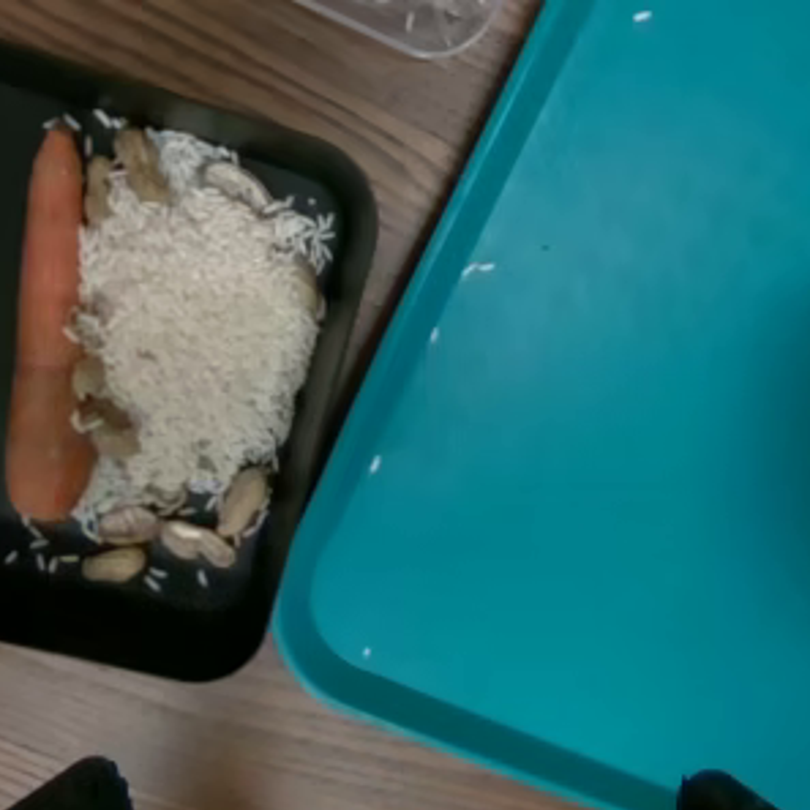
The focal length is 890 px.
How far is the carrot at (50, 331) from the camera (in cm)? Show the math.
Real span ~ 12.5 cm
Endpoints: (50, 132), (50, 519)
Apparent span = 519 - 132 = 387 px
Distance from the camera = focal length * real span / apparent span = 890 * 12.5 / 387 = 28.7 cm
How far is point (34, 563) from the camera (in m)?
0.331
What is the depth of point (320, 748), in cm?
37.1
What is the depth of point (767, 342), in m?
0.333
